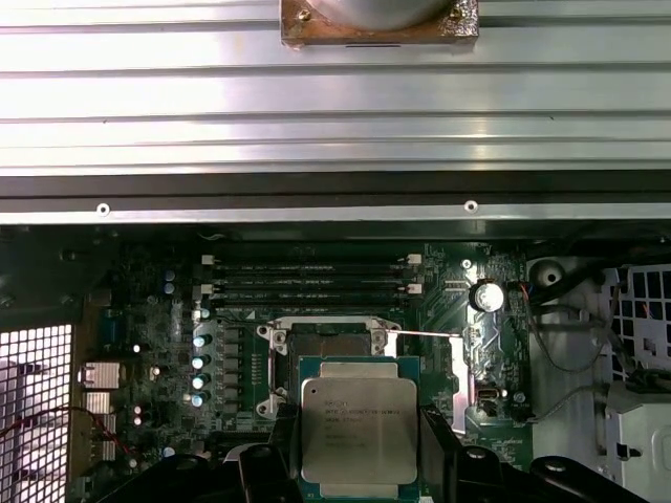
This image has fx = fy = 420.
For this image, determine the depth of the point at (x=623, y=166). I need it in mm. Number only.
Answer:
324
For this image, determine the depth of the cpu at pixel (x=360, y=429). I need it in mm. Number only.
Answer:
146
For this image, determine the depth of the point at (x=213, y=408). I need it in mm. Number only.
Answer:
294
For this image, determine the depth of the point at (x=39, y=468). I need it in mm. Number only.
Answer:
301
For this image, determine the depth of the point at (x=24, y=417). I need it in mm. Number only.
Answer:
288
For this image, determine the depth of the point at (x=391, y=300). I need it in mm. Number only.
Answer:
296
